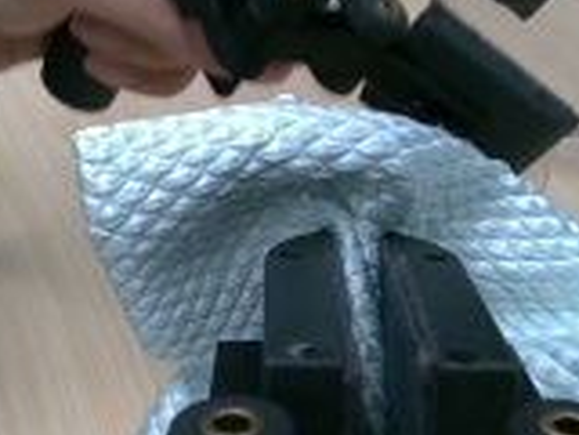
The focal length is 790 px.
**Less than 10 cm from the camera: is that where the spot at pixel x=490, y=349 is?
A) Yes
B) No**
A

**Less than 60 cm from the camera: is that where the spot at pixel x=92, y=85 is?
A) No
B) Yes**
B

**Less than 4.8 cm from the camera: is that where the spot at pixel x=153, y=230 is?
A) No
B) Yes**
A

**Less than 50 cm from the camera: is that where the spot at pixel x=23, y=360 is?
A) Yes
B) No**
A

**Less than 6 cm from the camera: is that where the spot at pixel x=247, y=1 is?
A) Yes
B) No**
B

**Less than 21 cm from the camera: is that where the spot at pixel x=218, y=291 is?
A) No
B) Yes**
B

